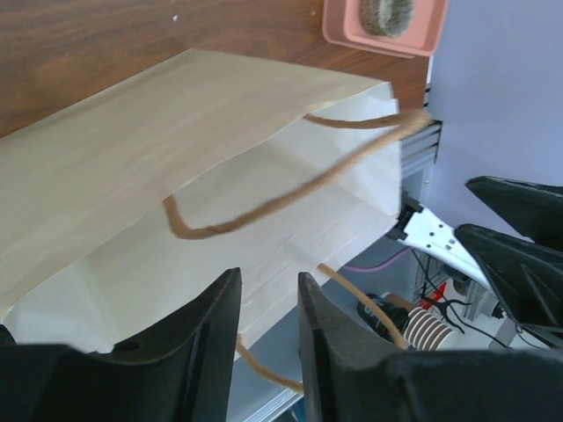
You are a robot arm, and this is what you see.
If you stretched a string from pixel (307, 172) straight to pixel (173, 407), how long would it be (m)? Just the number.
0.257
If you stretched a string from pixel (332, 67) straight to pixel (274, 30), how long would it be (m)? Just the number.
0.117
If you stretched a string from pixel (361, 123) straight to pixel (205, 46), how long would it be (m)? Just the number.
0.284
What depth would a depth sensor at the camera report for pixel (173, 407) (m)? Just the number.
0.061
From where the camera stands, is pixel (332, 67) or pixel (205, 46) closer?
pixel (205, 46)
